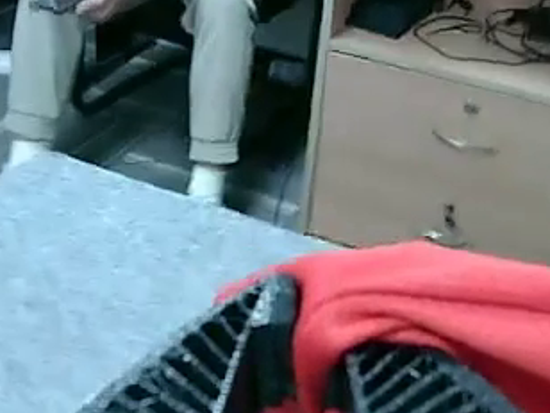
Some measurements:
Q1. I'm trying to figure out if the spot at pixel (527, 170) or the spot at pixel (56, 267) is closer to the camera. Which?
A1. The spot at pixel (56, 267).

Q2. Quick one: depth of the spot at pixel (95, 356)?
A2. 0.60 m.

Q3. Say the depth of the spot at pixel (116, 181).
A3. 0.78 m.

